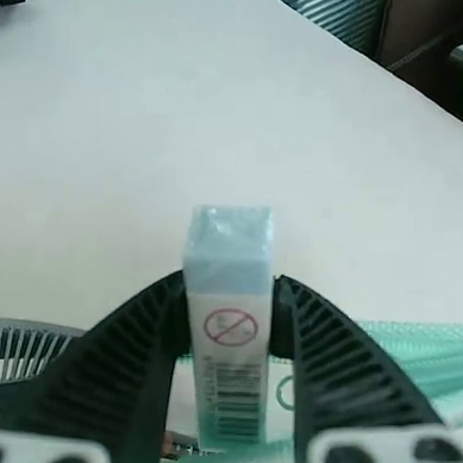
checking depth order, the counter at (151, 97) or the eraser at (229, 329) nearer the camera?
The eraser.
